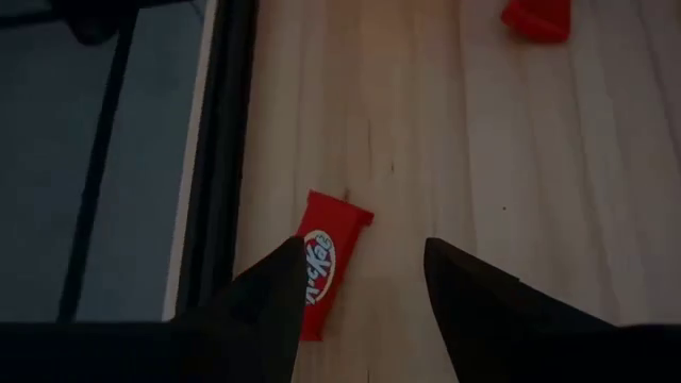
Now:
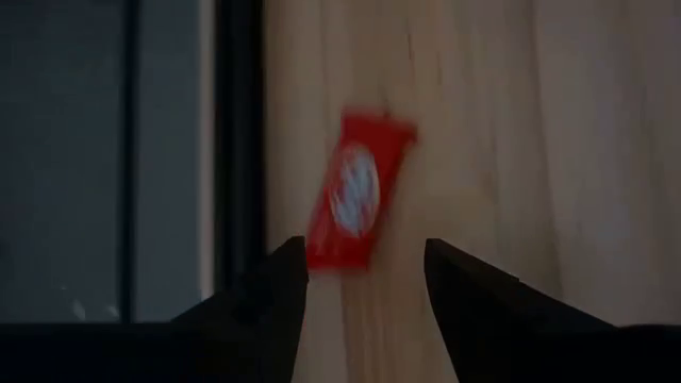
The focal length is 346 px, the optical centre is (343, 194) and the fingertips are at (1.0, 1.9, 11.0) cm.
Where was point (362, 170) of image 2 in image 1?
[321, 243]
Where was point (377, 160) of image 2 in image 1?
[335, 235]
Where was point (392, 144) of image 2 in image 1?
[350, 220]
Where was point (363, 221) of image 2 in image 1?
[318, 290]
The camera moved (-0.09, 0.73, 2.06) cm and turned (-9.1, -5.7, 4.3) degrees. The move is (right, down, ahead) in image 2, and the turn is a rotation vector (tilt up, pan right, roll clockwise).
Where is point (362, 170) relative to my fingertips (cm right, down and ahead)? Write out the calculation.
In image 1: (321, 243)
Lens distortion: small
With the camera's turn undone = (321, 243) rotated by (9.1, 5.7, -4.3) degrees = (357, 188)
Disparity in y = 188 - 170 = 18 px
Pixels from centre = 188 - 194 = -6 px
Depth = (focal length * move down - pixels from centre * move ahead) / disparity = (346 * 0.73 - (-6) * 2.06) / 18 = (252.58 - (-12.36)) / 18 = 264.94 / 18 = 14.7 cm
Right of the camera = (x - centre x) * depth / focal length = (362 - 343) * 14.7 / 346 = 0.8 cm
Down from the camera = (y - centre y) * depth / focal length = (170 - 194) * 14.7 / 346 = -1.0 cm
From the fingertips = (right, down, depth) - fingertips = (0.8, -1.0, 14.7) - (1.0, 1.9, 11.0) = (-0.2, -2.9, 3.7) cm
Between the fingers? no
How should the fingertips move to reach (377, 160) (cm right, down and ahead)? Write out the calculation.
In image 1: (335, 235)
Lens distortion: small
With the camera's turn undone = (335, 235) rotated by (9.1, 5.7, -4.3) degrees = (370, 179)
Disparity in y = 179 - 160 = 19 px
Pixels from centre = 179 - 194 = -15 px
Depth = (focal length * move down - pixels from centre * move ahead) / disparity = (346 * 0.73 - (-15) * 2.06) / 19 = (252.58 - (-30.9)) / 19 = 283.48 / 19 = 14.9 cm
Right of the camera = (x - centre x) * depth / focal length = (377 - 343) * 14.9 / 346 = 1.5 cm
Down from the camera = (y - centre y) * depth / focal length = (160 - 194) * 14.9 / 346 = -1.5 cm
From the fingertips = (right, down, depth) - fingertips = (1.5, -1.5, 14.9) - (1.0, 1.9, 11.0) = (0.5, -3.4, 3.9) cm
Between the fingers? no
